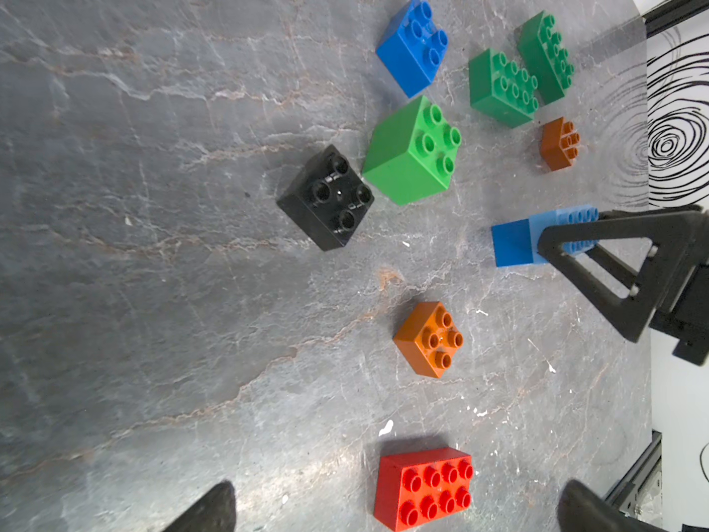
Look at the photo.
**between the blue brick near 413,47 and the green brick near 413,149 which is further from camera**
Given the blue brick near 413,47 and the green brick near 413,149, the farther one from the lens is the blue brick.

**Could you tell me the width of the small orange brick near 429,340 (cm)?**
The span of the small orange brick near 429,340 from edge to edge is 3.5 cm.

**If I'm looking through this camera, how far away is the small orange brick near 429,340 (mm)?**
The small orange brick near 429,340 has a depth from the camera of 190 mm.

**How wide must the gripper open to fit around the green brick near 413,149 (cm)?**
A grasp on the green brick near 413,149 requires a jaw opening of about 5.1 cm.

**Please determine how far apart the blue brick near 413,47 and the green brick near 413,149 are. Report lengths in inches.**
From the blue brick near 413,47 to the green brick near 413,149 it is 2.8 in.

